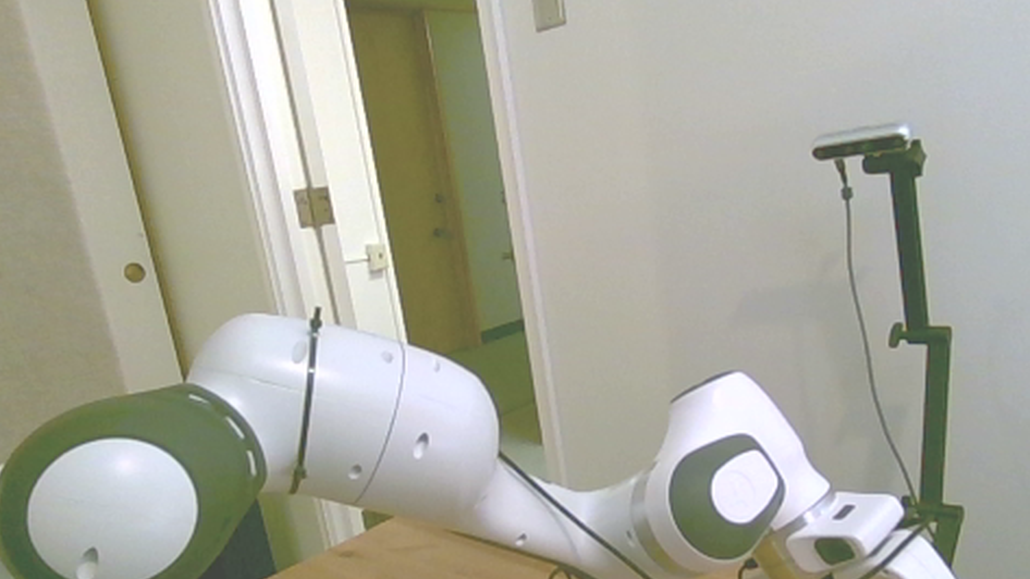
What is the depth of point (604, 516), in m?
0.683
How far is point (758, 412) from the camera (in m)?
0.687
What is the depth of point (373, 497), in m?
0.516
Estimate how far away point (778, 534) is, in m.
0.682
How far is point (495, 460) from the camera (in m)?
0.550
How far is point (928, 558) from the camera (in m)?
0.642
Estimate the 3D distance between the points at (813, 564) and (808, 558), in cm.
0.6
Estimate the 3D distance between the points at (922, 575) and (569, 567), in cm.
26.7
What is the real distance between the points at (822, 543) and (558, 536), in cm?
20.2
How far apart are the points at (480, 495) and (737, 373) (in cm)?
25.7
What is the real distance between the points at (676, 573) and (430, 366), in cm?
25.7
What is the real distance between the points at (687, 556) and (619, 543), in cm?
6.2
